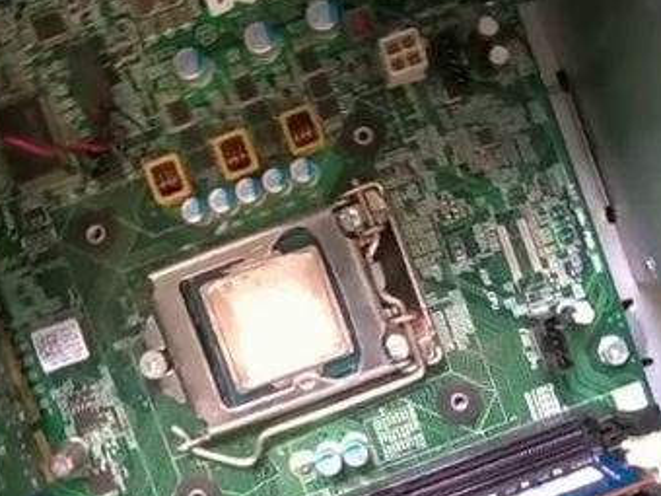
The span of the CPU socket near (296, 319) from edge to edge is seven centimetres.
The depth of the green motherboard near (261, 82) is twenty centimetres.
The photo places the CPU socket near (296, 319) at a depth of twenty centimetres.
